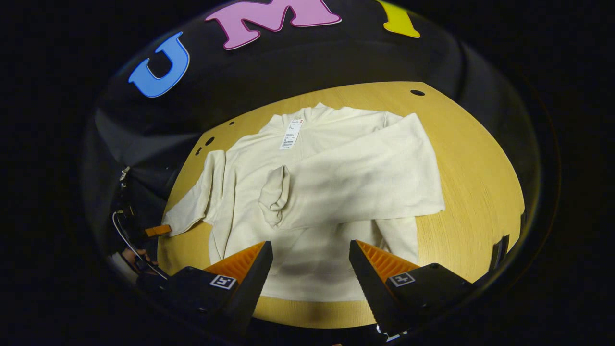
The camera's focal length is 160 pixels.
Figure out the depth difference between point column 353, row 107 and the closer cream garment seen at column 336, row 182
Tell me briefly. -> 5.8 inches behind.
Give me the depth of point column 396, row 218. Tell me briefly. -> About 6.9 inches from the camera.
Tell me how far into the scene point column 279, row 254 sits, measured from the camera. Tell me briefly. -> Maybe 7.8 inches.
